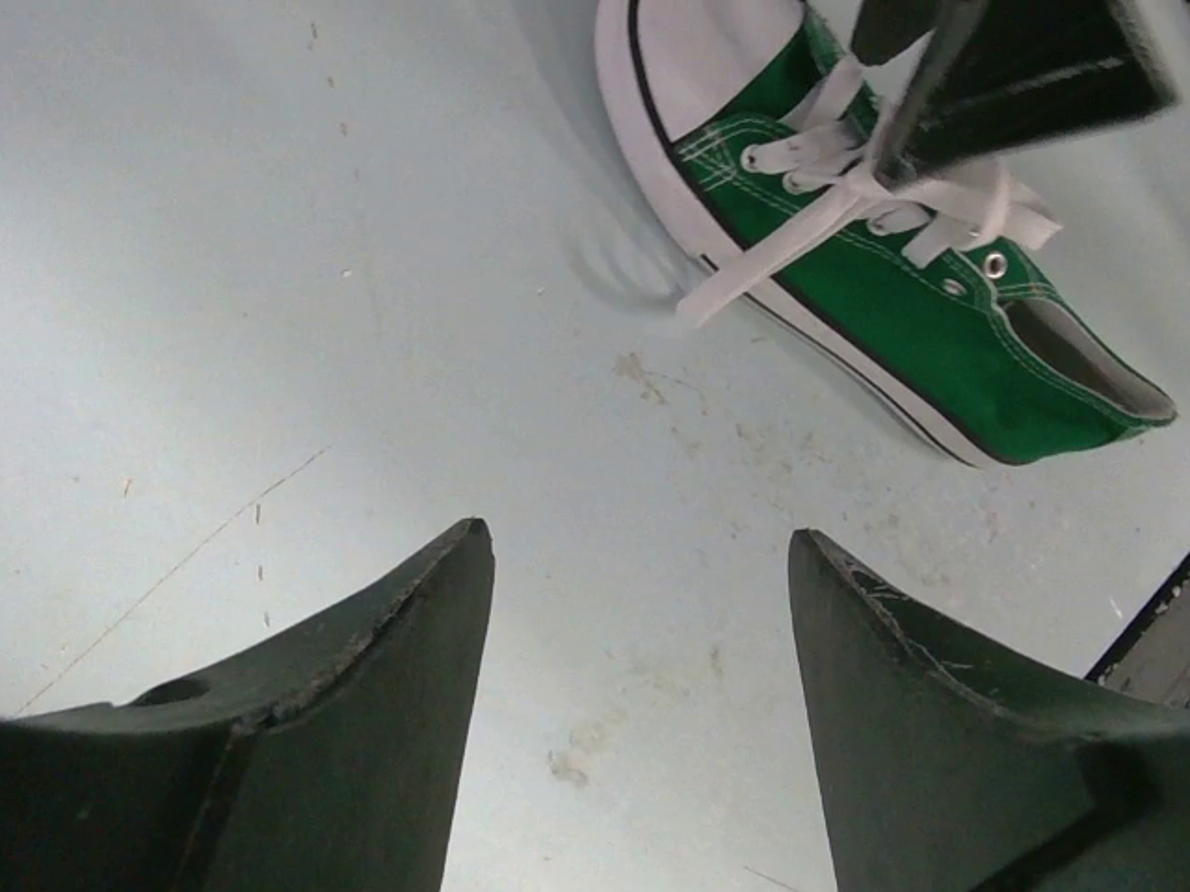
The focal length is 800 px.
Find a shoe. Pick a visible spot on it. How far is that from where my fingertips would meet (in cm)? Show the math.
Where the fingertips would meet: pixel (634, 543), depth ≈ 14.9 cm
Shoe: pixel (895, 274), depth ≈ 28.9 cm
Forward = object depth − fingertip depth = 28.9 − 14.9 = 14.0 cm
Right of the fingertips ≈ 9.2 cm
Down from the fingertips ≈ -8.1 cm
Straight-line distance = √(forward² + right² + down²) = √(14.0² + 9.2² + (-8.1)²) = 18.6 cm
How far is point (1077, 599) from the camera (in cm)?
39.5
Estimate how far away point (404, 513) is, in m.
0.275
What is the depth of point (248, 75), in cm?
25.2
